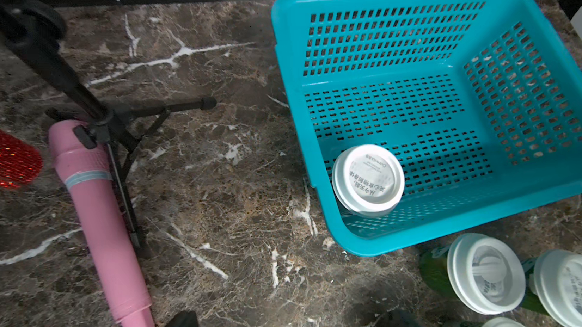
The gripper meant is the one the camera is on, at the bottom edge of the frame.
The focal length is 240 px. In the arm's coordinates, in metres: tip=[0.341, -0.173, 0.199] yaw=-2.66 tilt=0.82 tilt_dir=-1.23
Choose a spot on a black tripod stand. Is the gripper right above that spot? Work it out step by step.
Black tripod stand: pixel (31, 27)
Going straight down, the gripper lands at: (269, 291)
Offset right in the picture ≈ -0.156 m
Offset up in the picture ≈ 0.149 m
Picture right, in the arm's axes = (cos(yaw), sin(yaw)) = (cos(-2.66), sin(-2.66)) = (-0.886, -0.463)
Picture up, in the arm's axes = (-sin(yaw), cos(yaw)) = (0.463, -0.886)
Move = offset right × picture right + offset up × picture up = -0.156 × (-0.886, -0.463) + 0.149 × (0.463, -0.886) = (0.207, -0.060) m
Target = tip + move = (0.341, -0.173) + (0.207, -0.060) = (0.548, -0.233) m
Length of the move = √(0.207² + (-0.060)²) = 0.216 m
Lined up (within 0.02 m)? 0.216 ≥ 0.02, so no
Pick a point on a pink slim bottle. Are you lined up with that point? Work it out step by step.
Pink slim bottle: pixel (80, 165)
Going straight down, the gripper lands at: (269, 291)
Offset right in the picture ≈ -0.192 m
Offset up in the picture ≈ 0.114 m
Picture right, in the arm's axes = (cos(yaw), sin(yaw)) = (cos(-2.66), sin(-2.66)) = (-0.886, -0.463)
Picture up, in the arm's axes = (-sin(yaw), cos(yaw)) = (0.463, -0.886)
Move = offset right × picture right + offset up × picture up = -0.192 × (-0.886, -0.463) + 0.114 × (0.463, -0.886) = (0.223, -0.012) m
Target = tip + move = (0.341, -0.173) + (0.223, -0.012) = (0.564, -0.185) m
Length of the move = √(0.223² + (-0.012)²) = 0.223 m
Lined up (within 0.02 m)? 0.223 ≥ 0.02, so no
